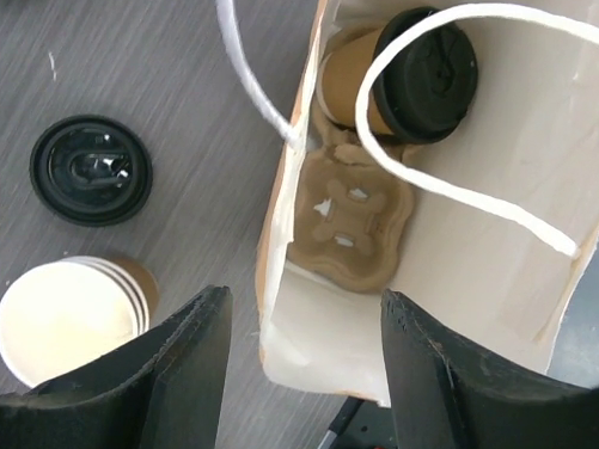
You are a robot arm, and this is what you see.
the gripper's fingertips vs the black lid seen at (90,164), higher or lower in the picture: lower
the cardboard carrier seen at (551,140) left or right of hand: right
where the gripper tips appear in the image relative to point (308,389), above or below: above
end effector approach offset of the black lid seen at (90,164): 19 cm
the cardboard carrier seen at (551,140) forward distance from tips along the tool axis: 10 cm
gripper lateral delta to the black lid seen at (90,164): left 17 cm
